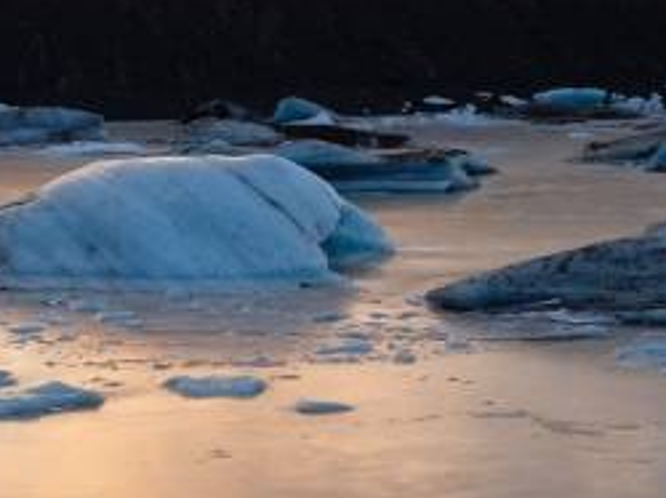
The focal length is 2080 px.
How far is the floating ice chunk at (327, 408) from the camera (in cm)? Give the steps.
Edge pixels: (293, 407), (354, 408)
Physical size ≈ 24.6 cm
Size in pixels = √((354 − 293)² + (408 − 407)²) = 61 px
Distance = focal length × physical size / size in pixels = 2080 × 24.6 / 61 = 838.8 cm
